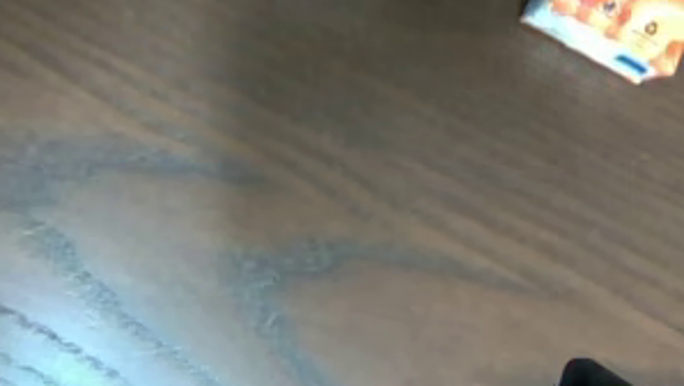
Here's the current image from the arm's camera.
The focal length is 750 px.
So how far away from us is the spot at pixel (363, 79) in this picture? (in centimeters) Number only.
27.0
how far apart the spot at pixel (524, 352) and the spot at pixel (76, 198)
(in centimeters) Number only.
16.8
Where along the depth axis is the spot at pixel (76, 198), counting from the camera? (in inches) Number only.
10.0
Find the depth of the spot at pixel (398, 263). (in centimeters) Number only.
27.2
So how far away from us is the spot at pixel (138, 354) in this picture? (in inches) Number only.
10.1
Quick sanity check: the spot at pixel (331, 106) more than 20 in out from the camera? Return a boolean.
False
